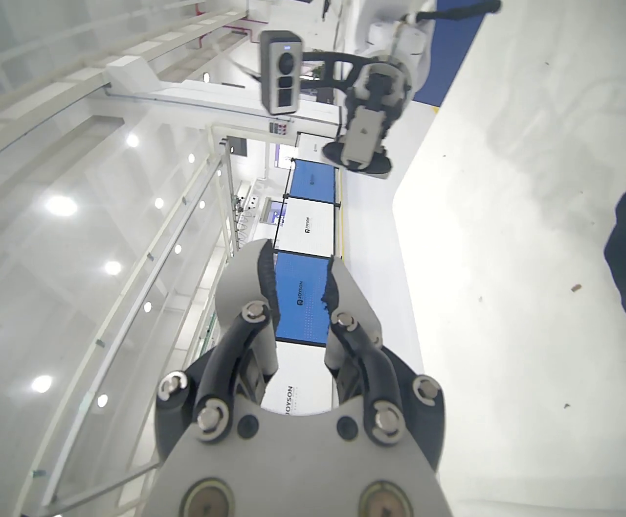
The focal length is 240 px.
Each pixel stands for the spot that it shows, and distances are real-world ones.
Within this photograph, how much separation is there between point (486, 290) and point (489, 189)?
0.550ft

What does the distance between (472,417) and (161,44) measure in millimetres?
7176

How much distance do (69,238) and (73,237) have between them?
5.3 cm

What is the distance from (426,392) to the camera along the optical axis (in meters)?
0.071

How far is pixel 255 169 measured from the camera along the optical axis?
6.907 m

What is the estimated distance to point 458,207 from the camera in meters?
0.442

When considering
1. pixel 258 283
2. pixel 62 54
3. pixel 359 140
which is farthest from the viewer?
pixel 62 54

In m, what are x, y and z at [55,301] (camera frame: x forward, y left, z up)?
(3.406, 3.810, -0.607)

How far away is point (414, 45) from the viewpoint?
253mm

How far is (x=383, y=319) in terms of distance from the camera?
198.4 centimetres

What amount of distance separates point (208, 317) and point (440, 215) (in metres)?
7.008

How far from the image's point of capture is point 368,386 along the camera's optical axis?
68mm

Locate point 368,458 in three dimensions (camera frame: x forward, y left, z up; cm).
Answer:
(5.2, -1.6, -4.6)

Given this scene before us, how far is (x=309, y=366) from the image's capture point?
274.1 centimetres

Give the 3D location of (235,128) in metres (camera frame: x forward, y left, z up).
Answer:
(5.423, 1.506, 3.150)

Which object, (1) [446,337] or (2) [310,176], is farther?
(2) [310,176]

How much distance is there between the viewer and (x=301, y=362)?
2.751m

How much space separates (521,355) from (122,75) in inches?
257.68

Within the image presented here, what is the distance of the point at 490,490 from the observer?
0.264m

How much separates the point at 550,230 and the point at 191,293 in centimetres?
704.8

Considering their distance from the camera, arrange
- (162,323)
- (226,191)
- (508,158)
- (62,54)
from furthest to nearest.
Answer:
(226,191) → (162,323) → (62,54) → (508,158)

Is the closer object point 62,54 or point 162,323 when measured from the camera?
point 62,54

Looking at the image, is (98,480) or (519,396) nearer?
(519,396)
